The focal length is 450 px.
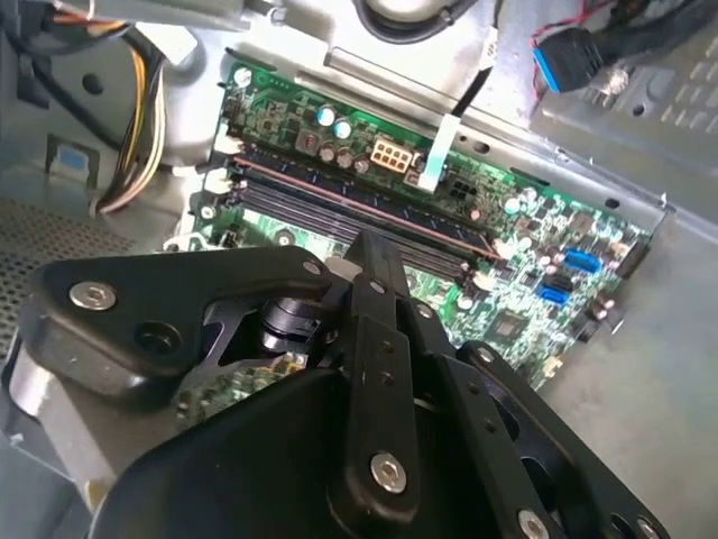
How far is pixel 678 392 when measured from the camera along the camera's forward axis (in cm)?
20.9

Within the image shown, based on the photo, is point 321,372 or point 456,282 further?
point 456,282

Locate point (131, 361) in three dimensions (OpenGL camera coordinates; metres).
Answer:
(-0.033, -0.013, -0.063)

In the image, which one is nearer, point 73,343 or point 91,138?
point 73,343

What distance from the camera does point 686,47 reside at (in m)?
0.14

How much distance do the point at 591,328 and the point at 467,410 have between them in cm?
22.2

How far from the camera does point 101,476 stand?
5.9cm

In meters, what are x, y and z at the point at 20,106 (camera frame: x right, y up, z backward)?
(-0.171, 0.083, -0.223)

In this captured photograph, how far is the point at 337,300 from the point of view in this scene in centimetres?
11.6

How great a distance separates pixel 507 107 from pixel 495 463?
8.08 inches

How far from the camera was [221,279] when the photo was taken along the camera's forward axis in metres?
0.09

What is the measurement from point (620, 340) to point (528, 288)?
58mm

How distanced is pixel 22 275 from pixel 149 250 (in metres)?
0.06

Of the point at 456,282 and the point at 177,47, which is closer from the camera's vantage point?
the point at 177,47

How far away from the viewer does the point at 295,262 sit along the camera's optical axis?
11.3cm

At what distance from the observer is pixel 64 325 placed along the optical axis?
6.3 centimetres

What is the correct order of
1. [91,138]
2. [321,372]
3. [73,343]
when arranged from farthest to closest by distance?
[91,138], [321,372], [73,343]

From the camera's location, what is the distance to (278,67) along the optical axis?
0.705 ft

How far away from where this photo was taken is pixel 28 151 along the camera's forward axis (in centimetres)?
23.4

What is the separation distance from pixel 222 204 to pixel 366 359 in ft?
0.55

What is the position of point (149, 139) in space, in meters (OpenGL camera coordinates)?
(-0.106, 0.066, -0.224)

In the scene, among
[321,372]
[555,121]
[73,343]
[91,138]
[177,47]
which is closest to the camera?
[73,343]
